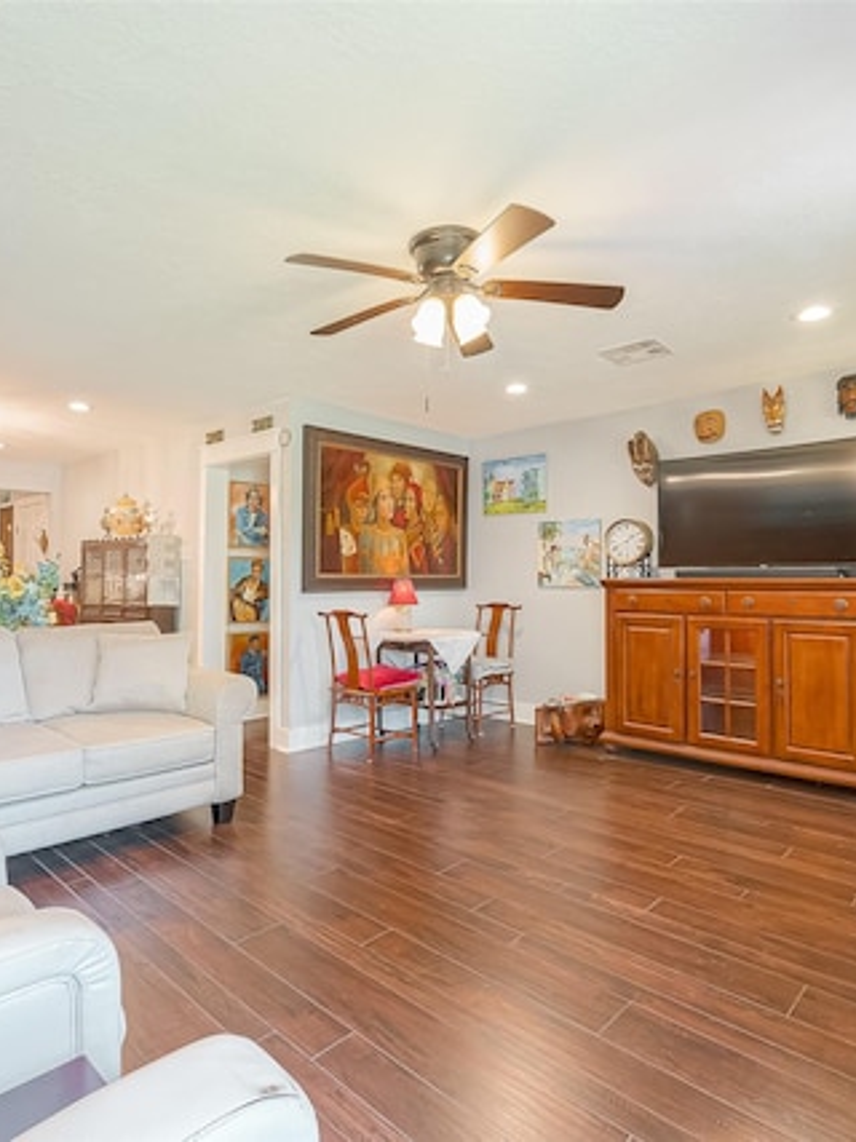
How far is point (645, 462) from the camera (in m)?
4.844
